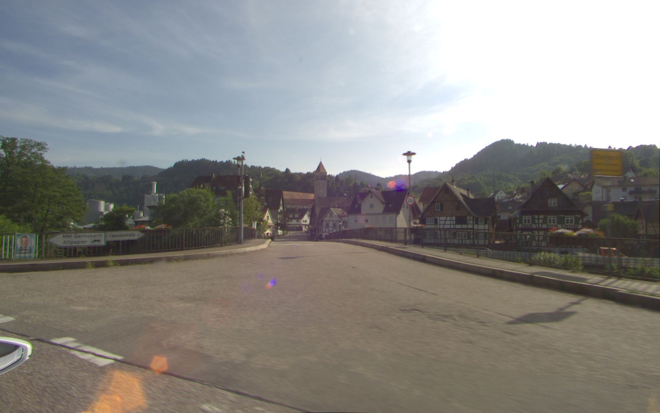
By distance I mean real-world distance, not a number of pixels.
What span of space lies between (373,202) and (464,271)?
62.6m

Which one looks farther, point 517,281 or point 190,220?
point 190,220

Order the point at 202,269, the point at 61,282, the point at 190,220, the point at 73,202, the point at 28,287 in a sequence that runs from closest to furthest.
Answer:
the point at 28,287, the point at 61,282, the point at 202,269, the point at 190,220, the point at 73,202

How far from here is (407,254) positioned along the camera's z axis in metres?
14.3

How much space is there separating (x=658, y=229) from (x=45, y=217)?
342ft

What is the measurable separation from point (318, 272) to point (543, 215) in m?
56.9

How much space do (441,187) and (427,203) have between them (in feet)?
14.0

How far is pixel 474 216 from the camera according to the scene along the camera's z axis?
59.1m

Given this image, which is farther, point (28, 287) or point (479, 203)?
point (479, 203)

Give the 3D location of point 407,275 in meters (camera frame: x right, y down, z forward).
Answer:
(2.08, 1.64, 9.12)

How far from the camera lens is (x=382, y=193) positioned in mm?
75564

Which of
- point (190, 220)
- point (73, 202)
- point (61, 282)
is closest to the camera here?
point (61, 282)

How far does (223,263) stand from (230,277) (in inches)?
122

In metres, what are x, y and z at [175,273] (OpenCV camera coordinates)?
(-4.48, 1.69, 9.75)

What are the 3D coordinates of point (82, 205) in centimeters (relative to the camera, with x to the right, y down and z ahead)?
(-4941, -135, 6731)

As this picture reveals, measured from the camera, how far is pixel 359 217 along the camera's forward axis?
245 feet

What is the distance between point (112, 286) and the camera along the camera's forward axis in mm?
7889

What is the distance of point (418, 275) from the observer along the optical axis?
9.18 m

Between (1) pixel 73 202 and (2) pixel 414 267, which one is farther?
(1) pixel 73 202

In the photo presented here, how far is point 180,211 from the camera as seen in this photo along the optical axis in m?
55.7

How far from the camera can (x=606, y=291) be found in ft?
22.0

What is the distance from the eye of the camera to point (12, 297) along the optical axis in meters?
6.83

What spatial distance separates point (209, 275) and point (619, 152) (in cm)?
1089
